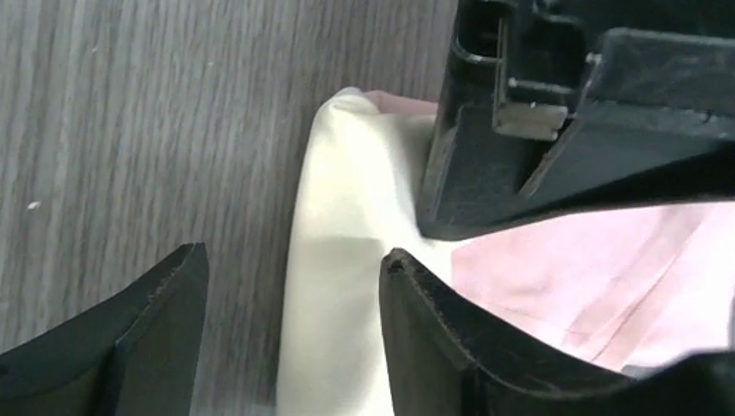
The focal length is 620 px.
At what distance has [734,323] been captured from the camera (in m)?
0.316

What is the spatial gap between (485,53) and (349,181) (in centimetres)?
6.7

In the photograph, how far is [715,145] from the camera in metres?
0.126

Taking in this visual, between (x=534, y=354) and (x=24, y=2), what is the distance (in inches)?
4.61

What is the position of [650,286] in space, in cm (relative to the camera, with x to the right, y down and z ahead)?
(10.1, 2.8, 23.4)

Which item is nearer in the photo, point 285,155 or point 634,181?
point 634,181

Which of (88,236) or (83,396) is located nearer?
(83,396)

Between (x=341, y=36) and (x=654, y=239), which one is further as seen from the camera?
(x=654, y=239)

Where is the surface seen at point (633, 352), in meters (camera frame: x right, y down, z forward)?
(0.094, 0.051, 0.232)

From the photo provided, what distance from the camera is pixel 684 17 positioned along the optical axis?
0.083 m

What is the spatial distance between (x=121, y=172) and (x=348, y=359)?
7.5 centimetres

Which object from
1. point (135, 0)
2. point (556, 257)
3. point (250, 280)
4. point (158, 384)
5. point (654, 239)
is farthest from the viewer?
point (654, 239)

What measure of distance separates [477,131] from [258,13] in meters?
0.062

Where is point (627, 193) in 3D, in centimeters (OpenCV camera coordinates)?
(5.6, -0.3, 14.0)

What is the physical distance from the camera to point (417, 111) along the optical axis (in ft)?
0.578

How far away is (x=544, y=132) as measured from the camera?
0.090 metres

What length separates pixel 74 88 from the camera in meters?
0.127

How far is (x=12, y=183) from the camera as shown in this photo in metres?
0.123

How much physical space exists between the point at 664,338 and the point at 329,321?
0.144 meters

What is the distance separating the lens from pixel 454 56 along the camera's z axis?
0.104 meters

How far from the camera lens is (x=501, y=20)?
9.6 centimetres

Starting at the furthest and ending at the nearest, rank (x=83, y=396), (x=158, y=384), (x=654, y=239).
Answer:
(x=654, y=239)
(x=158, y=384)
(x=83, y=396)

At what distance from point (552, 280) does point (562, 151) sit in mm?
88
